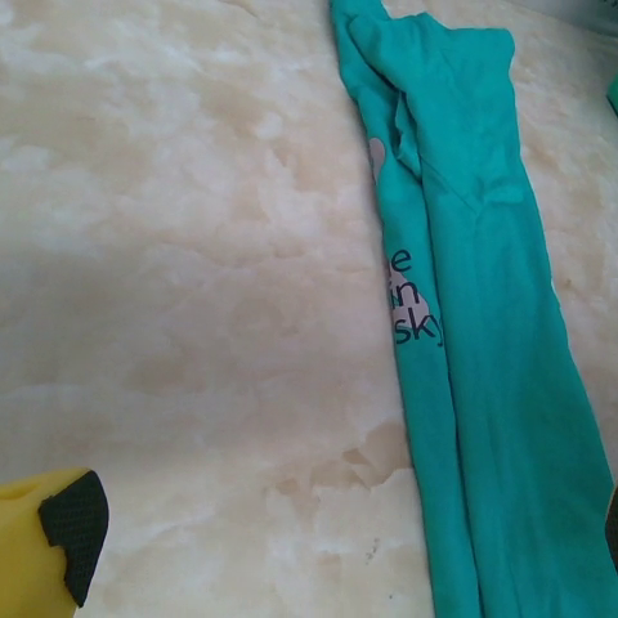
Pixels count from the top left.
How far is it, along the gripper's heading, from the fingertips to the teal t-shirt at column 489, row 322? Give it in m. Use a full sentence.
In the gripper's forward direction, the gap from the tips to the teal t-shirt at column 489, row 322 measures 0.214 m.
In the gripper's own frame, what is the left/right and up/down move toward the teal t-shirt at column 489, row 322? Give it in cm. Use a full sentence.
To center the teal t-shirt at column 489, row 322 on the tool axis, the gripper moves 8.4 cm to the right and 7.3 cm down.
